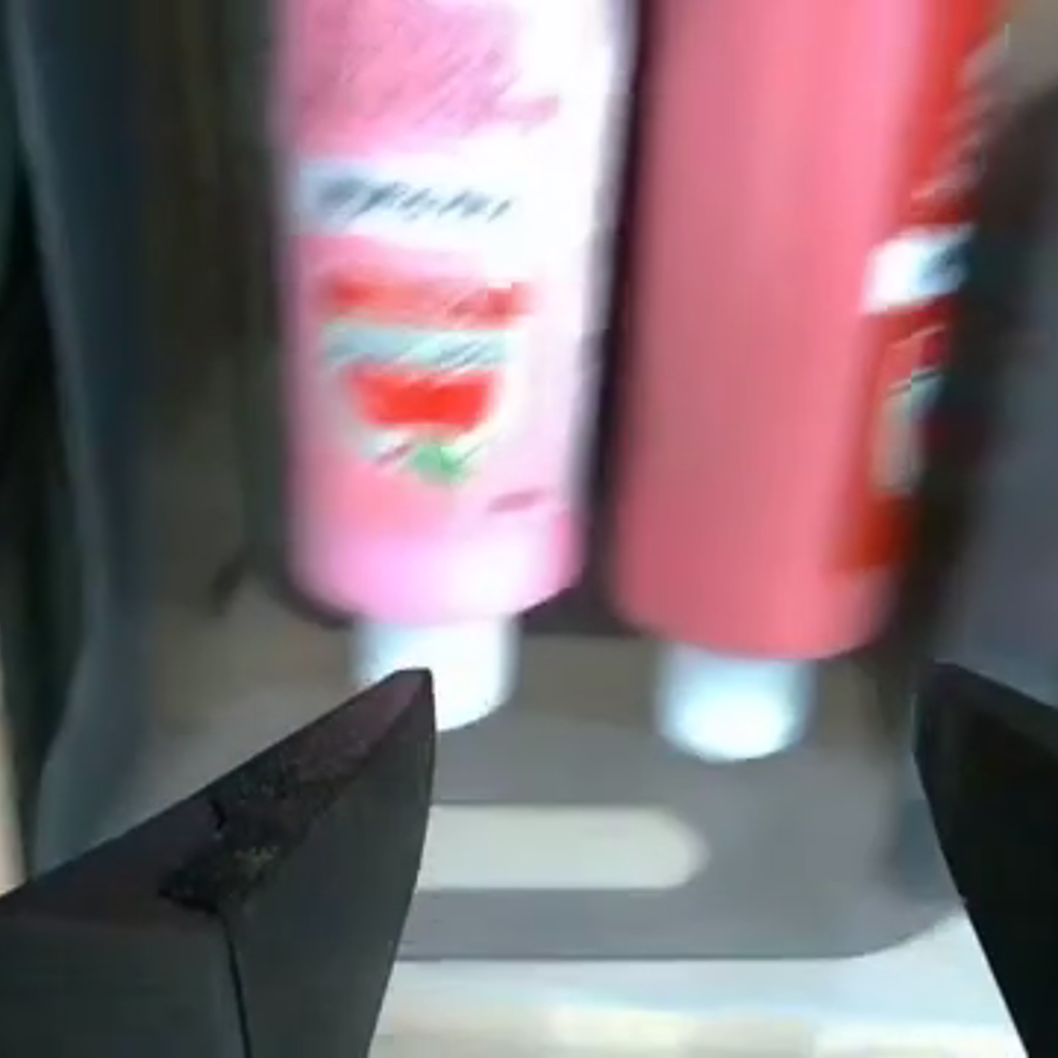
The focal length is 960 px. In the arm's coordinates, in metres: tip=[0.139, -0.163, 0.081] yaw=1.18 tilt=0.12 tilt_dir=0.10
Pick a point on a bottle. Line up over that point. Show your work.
Bottle: at (768, 454)
Spot straight below the gripper: (617, 436)
Gap right in the picture ≈ 0.017 m
Gap up in the picture ≈ 0.017 m
Picture right, in the arm's axes = (cos(yaw), sin(yaw)) = (cos(1.18), sin(1.18)) = (0.381, 0.925)
Picture up, in the arm's axes = (-sin(yaw), cos(yaw)) = (-0.925, 0.381)
Move = gap right × picture right + gap up × picture up = 0.017 × (0.381, 0.925) + 0.017 × (-0.925, 0.381) = (-0.009, 0.022) m
Target = tip + move = (0.139, -0.163) + (-0.009, 0.022) = (0.130, -0.141) m
Distance to move = √((-0.009)² + 0.022²) = 0.024 m
Lined up before moving (within 0.02 m)? 0.024 ≥ 0.02, so no
